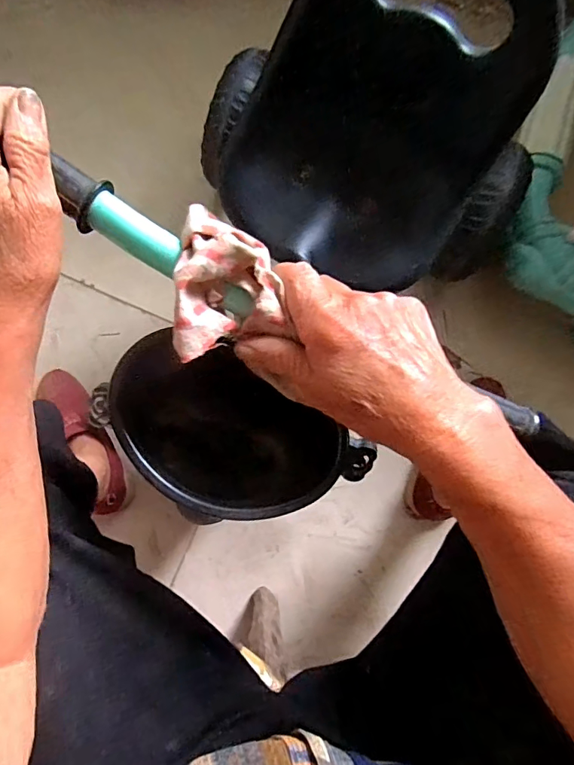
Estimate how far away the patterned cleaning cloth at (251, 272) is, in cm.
25.6
